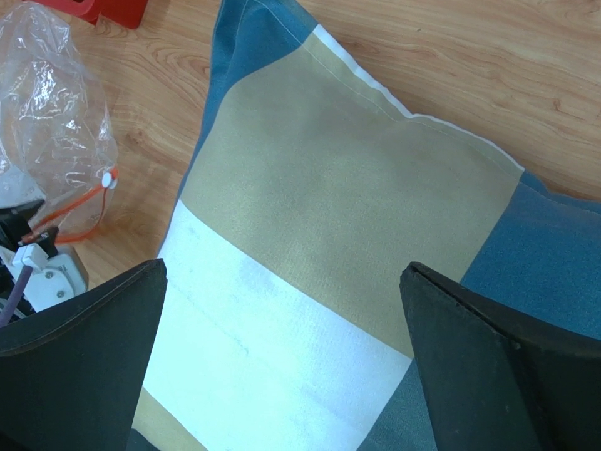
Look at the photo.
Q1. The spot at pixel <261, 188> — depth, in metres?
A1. 0.247 metres.

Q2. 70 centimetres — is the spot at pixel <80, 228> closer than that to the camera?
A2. Yes.

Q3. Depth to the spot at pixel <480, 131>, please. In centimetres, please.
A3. 34.1 centimetres.

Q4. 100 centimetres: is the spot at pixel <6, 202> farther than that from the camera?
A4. No.

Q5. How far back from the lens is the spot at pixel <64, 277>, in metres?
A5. 0.320 metres.

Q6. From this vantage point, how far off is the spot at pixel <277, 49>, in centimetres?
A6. 31.5 centimetres.

